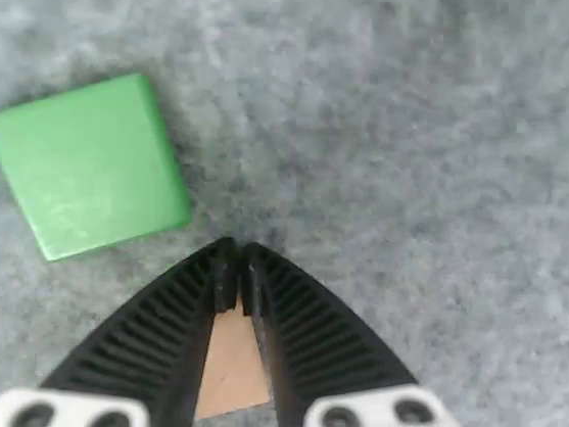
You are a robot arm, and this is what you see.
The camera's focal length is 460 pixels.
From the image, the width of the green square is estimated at 37 millimetres.
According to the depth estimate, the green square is 105 millimetres from the camera.
